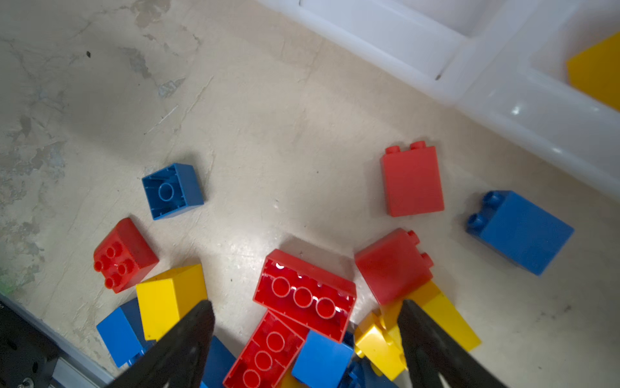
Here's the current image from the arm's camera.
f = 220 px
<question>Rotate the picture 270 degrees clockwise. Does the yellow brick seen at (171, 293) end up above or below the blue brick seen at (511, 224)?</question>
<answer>Below.</answer>
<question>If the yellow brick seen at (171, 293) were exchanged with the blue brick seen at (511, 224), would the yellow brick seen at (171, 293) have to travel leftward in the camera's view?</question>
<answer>No.</answer>
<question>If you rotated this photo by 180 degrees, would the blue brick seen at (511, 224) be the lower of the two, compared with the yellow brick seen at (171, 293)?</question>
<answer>Yes.</answer>
